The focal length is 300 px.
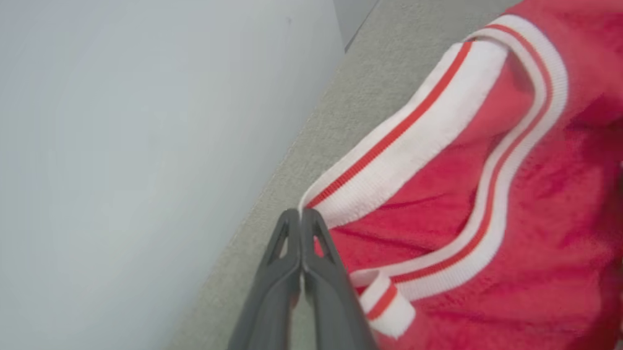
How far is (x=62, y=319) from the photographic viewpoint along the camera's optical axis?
25.3cm

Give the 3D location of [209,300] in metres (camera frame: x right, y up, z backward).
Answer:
(-0.070, -0.086, -0.207)

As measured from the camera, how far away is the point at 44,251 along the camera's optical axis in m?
0.22

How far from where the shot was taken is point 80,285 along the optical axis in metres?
0.26

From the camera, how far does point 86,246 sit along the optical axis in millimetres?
246

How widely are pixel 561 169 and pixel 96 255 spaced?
347 mm

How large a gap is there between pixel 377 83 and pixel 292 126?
165 millimetres

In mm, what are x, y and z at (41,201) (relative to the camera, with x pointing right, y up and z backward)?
(-192, -19, -207)

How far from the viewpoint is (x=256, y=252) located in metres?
0.21

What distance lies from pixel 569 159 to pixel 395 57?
15.4 cm

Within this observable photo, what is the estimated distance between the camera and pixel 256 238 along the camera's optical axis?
219 mm

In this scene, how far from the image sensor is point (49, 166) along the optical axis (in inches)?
7.97

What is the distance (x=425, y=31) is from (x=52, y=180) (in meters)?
0.33

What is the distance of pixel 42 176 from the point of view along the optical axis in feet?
0.66

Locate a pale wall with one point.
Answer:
(97, 139)
